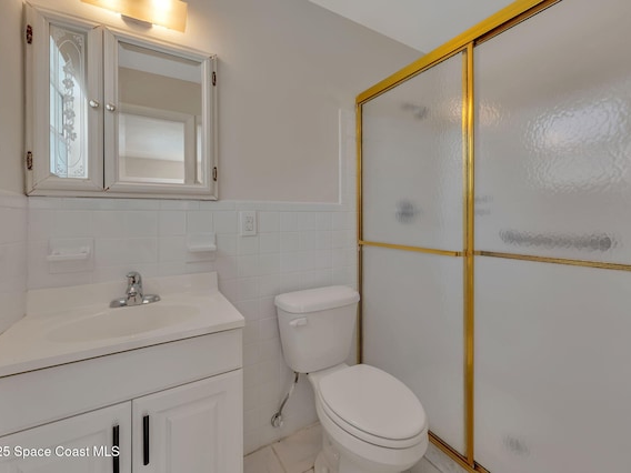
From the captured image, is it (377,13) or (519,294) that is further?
(377,13)

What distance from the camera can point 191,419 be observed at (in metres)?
0.90

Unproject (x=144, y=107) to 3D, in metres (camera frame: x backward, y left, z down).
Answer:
(-1.21, 0.70, -0.53)

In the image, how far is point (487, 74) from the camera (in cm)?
110

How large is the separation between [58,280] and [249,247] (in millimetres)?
709

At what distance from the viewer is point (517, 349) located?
105 centimetres

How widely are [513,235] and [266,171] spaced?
111 cm

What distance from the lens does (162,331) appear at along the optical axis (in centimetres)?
85

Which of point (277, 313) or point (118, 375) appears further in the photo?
point (277, 313)

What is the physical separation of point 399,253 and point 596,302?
0.79 m

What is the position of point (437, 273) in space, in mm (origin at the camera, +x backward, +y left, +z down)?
(-1321, -566, 172)

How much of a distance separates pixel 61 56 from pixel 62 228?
2.06ft

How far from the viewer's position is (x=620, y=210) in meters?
0.79

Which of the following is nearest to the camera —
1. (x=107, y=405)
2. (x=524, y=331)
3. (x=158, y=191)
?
(x=107, y=405)

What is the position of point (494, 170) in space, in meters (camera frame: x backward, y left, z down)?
(-1.08, -0.69, -0.25)

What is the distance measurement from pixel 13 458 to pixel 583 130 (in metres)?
1.74

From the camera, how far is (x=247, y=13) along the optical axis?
4.60 feet

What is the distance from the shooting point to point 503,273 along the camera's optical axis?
1.08 meters

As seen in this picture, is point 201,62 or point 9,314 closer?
point 9,314

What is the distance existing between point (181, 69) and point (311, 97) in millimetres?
645

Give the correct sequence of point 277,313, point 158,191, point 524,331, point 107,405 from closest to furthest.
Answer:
point 107,405 < point 524,331 < point 158,191 < point 277,313

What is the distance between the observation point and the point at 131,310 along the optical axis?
1105 millimetres

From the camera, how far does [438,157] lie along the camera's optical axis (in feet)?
4.23
